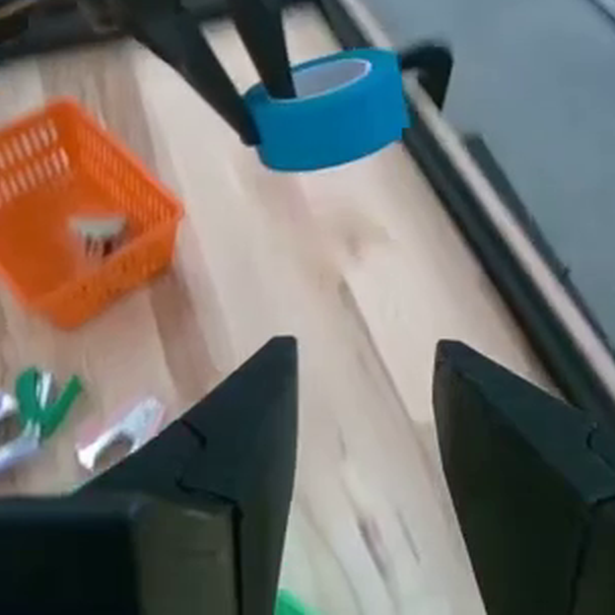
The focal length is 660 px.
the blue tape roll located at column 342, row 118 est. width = 5 cm
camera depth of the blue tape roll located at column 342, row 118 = 23 cm
